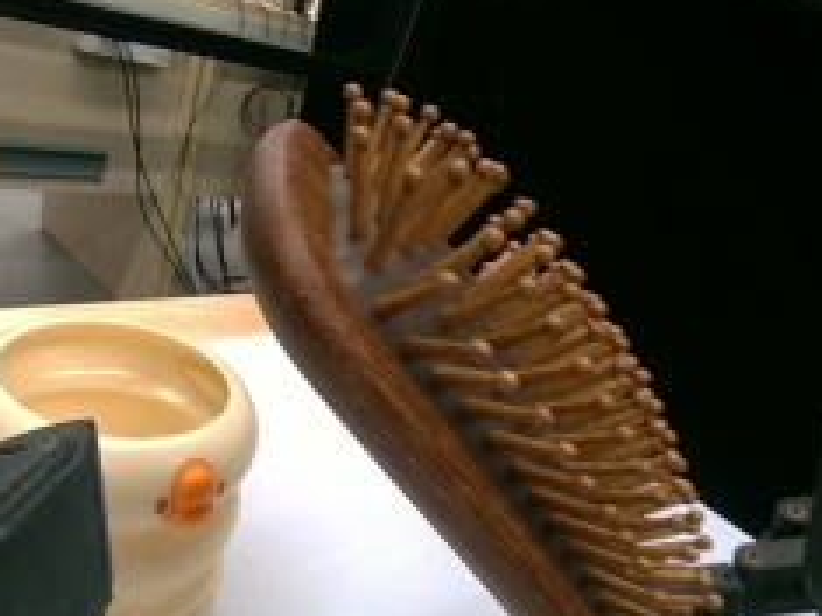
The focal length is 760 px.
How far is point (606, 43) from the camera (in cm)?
129.4
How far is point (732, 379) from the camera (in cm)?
123.9
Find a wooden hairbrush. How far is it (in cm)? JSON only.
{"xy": [407, 320], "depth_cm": 11.6}
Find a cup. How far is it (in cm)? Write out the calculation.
Position in the image: (117, 376)
Opposite edges: (31, 326), (209, 603)
Apparent size = sqrt((209 - 31)^2 + (603 - 326)^2) = 329 px
True size: about 12.1 cm
Distance from the camera = focal length * true size / apparent size = 760 * 12.1 / 329 = 28.0 cm
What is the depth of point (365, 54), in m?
1.402
